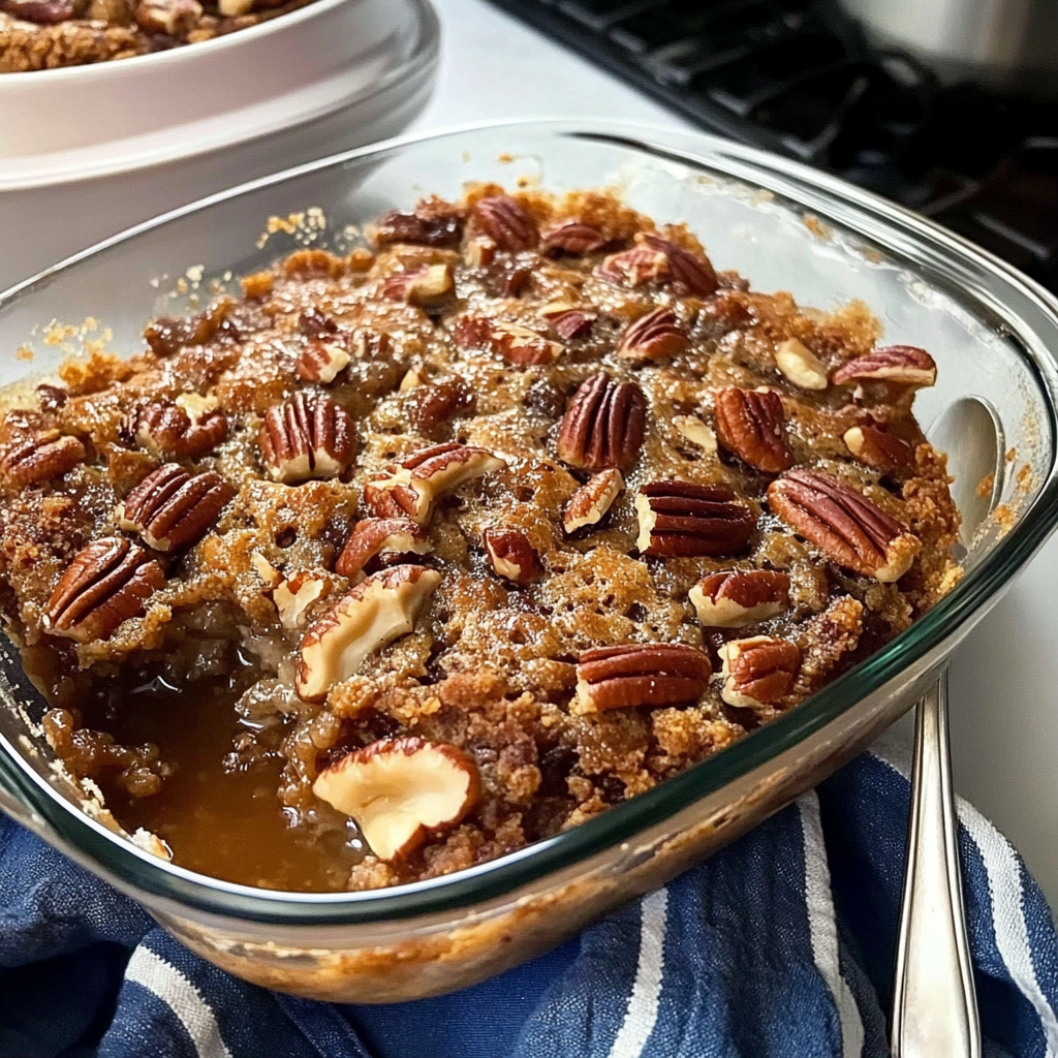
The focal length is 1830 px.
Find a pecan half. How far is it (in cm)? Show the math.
Location: (401, 791)
Edge pixels: (316, 796), (479, 787)
Span in pixels = √((479 − 316)² + (796 − 787)²) = 163 px
True span ≈ 2.9 cm
Distance = focal length × true span / span in pixels = 1830 × 2.9 / 163 = 32.6 cm
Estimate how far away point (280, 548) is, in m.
0.36
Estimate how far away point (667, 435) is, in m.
0.39
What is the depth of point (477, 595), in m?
0.35
